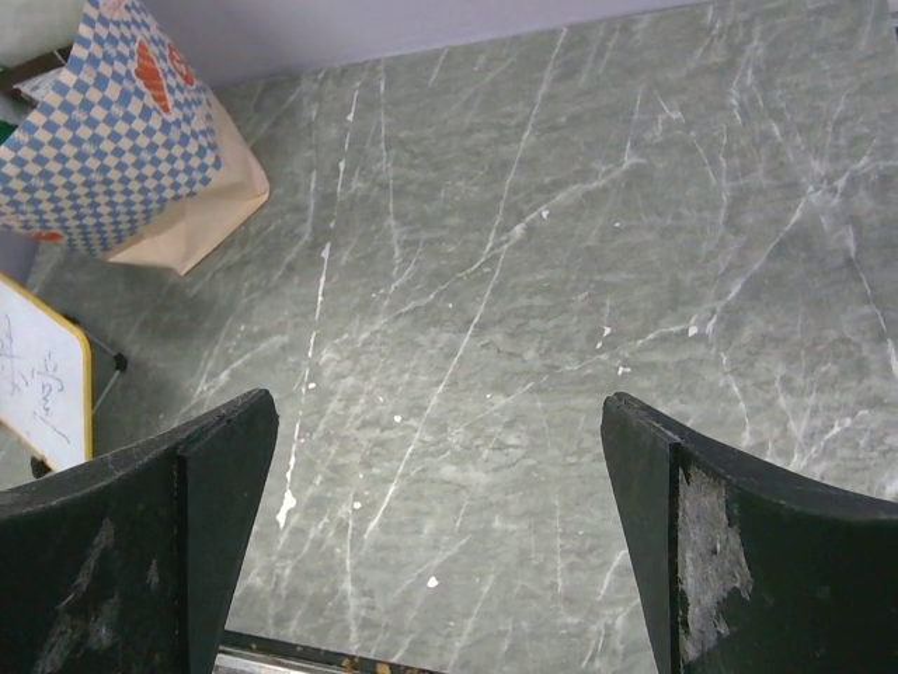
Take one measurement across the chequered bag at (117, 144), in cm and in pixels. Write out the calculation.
Physical size ≈ 25.1 cm
Endpoints: (60, 241), (175, 49)
Size in the image = √((175 − 60)² + (241 − 49)²) = 224 px
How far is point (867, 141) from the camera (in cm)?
51.9
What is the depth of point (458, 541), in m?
0.51
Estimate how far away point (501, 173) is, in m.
0.62
